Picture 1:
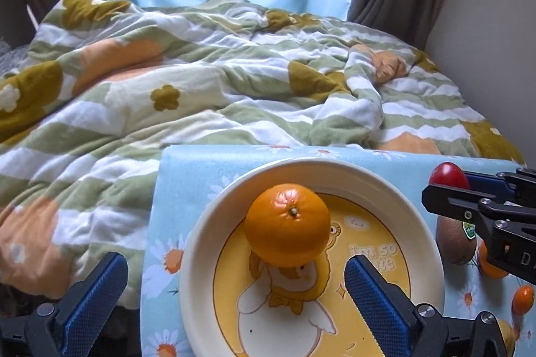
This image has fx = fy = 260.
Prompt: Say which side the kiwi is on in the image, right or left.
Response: Right

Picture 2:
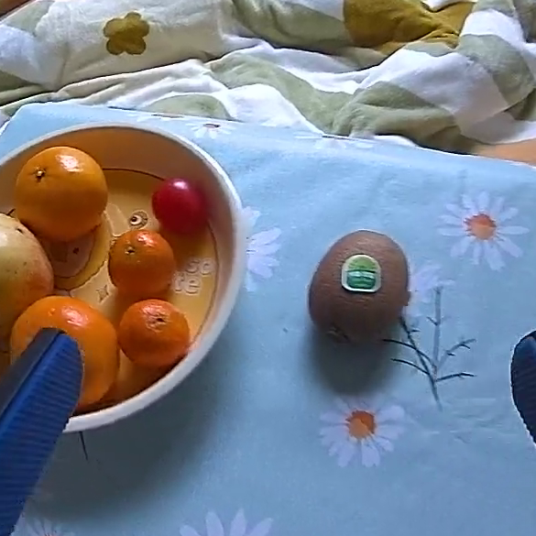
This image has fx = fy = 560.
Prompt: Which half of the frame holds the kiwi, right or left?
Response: Right

